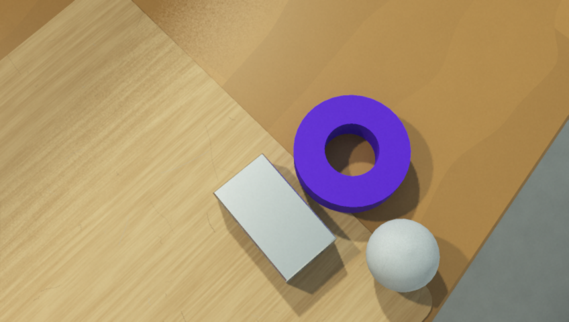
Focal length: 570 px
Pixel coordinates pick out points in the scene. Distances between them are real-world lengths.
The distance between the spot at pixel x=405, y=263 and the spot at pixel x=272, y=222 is 7.6 centimeters.
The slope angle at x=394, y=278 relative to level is 51 deg.
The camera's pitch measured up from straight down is 16 deg.
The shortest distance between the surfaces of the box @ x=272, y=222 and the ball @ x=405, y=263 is 1.7 centimeters.
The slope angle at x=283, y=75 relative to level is 0 deg.
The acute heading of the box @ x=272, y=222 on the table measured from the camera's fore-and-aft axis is 36 deg.
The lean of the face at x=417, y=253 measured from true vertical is 78 deg.
